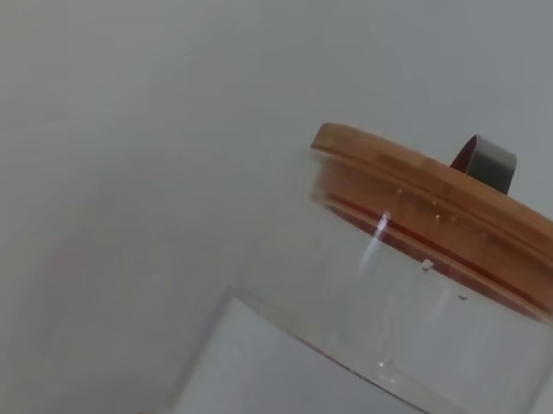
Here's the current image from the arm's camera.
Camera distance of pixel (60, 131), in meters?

I'd estimate 0.470 m.

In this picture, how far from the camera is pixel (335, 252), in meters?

Roughly 0.381 m from the viewpoint.

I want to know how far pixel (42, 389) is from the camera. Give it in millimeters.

The camera is 505 mm from pixel (42, 389).

